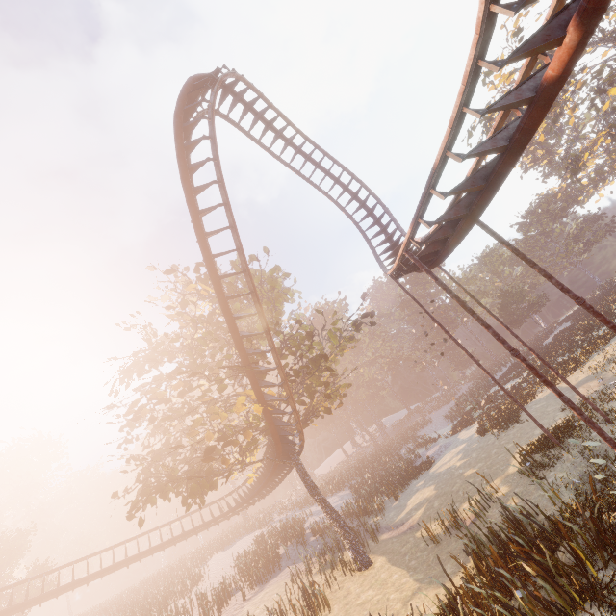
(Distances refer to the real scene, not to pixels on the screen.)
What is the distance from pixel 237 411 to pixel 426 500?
1441 centimetres

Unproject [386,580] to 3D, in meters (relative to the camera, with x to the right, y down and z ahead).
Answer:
(3.40, 11.84, 13.36)

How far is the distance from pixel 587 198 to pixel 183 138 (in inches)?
2558

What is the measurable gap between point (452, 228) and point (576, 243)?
63426 mm

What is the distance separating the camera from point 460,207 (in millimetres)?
7703

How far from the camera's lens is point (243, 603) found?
18266 millimetres

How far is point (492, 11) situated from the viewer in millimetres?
4148

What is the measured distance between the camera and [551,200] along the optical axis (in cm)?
5362

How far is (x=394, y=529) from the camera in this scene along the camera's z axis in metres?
18.4

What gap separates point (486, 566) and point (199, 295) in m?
17.6

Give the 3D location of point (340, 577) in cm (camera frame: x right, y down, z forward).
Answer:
(167, 1390, 1591)

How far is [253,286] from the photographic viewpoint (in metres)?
12.8

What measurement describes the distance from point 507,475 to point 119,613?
37146 millimetres

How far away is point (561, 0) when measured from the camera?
5082 mm

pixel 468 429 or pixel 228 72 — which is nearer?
pixel 228 72

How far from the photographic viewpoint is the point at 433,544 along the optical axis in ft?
46.3

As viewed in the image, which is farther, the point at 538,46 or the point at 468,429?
the point at 468,429

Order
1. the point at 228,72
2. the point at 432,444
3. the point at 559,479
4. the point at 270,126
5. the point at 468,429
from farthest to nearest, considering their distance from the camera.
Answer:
the point at 432,444 > the point at 468,429 > the point at 270,126 > the point at 228,72 > the point at 559,479

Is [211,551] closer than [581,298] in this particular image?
No

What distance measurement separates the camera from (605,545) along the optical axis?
741 cm

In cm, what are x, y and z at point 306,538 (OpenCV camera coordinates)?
(-12, 1887, 2522)

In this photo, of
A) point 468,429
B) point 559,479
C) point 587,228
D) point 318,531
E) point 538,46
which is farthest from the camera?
point 587,228

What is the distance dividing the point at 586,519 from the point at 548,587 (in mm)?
2347
